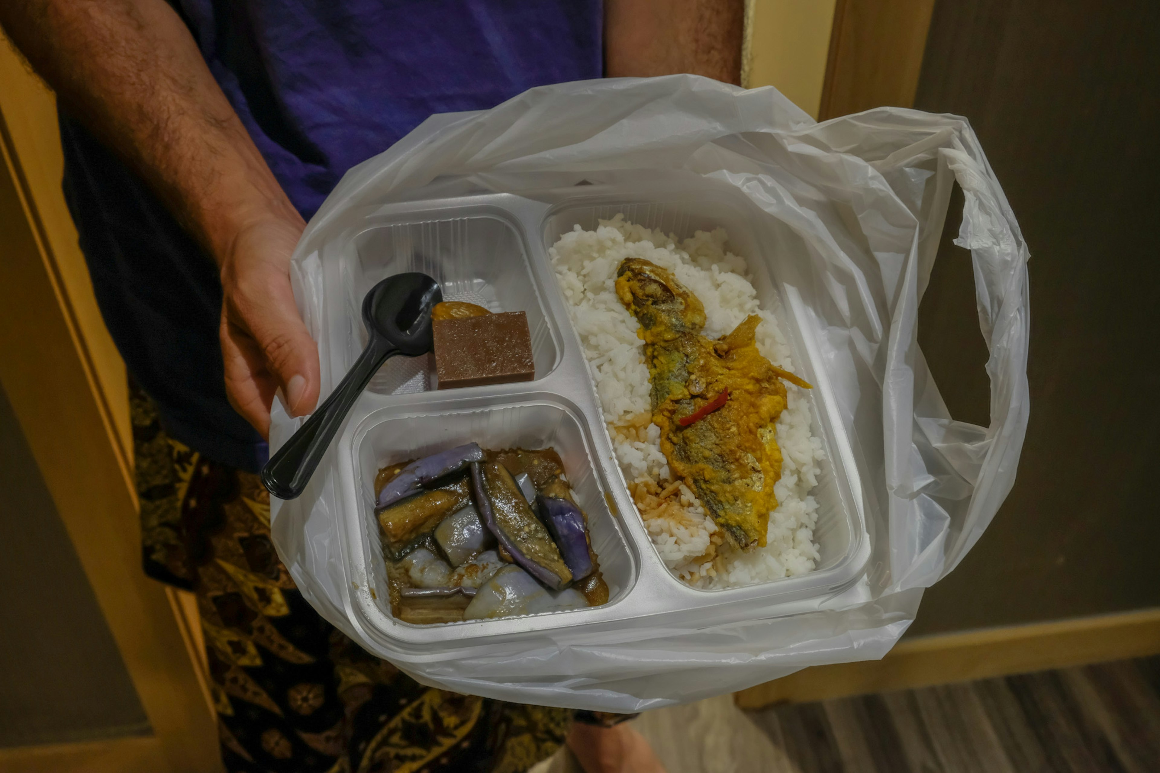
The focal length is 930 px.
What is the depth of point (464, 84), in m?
0.47
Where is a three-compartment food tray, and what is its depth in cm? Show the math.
Pixel: (553, 404)
Edge pixels: (321, 265), (860, 571)
Size in pixels = √((860 − 321)² + (571 − 265)²) = 620 px
Actual size ≈ 28.7 cm
Depth = focal length × actual size / size in pixels = 930 × 28.7 / 620 = 43.0 cm
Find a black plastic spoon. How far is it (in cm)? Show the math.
Pixel: (385, 339)
Edge pixels: (274, 494), (429, 276)
Size in pixels = √((429 − 274)² + (494 − 276)²) = 267 px
Actual size ≈ 12.2 cm
Depth = focal length × actual size / size in pixels = 930 × 12.2 / 267 = 42.5 cm
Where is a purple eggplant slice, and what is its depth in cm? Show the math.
Pixel: (517, 525)
Edge pixels: (473, 462), (562, 588)
Size in pixels = √((562 − 473)² + (588 − 462)²) = 154 px
Actual size ≈ 6.7 cm
Depth = focal length × actual size / size in pixels = 930 × 6.7 / 154 = 40.5 cm
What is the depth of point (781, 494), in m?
0.42
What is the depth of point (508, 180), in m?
0.47
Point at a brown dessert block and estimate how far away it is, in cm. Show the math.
Pixel: (483, 349)
Edge pixels: (435, 354), (530, 346)
Size in pixels = √((530 − 435)² + (354 − 346)²) = 95 px
Actual size ≈ 4.4 cm
Depth = focal length × actual size / size in pixels = 930 × 4.4 / 95 = 43.1 cm
